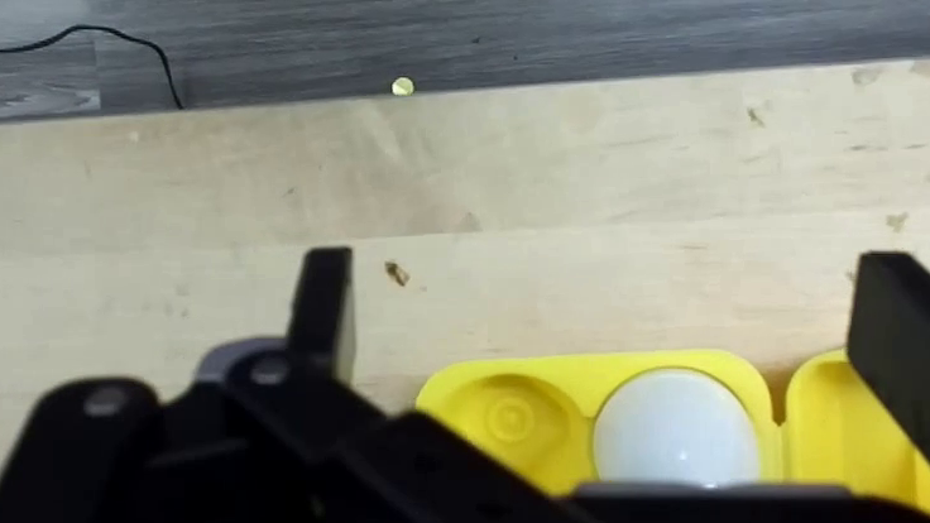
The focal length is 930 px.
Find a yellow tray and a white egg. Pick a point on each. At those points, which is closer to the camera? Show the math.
Yellow tray: at (519, 403), depth ≈ 29.6 cm
White egg: at (676, 437), depth ≈ 24.8 cm
Depths: 24.8 < 29.6
Closer to the camera: white egg
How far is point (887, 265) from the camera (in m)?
0.150
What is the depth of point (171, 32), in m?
1.245
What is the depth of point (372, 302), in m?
0.299
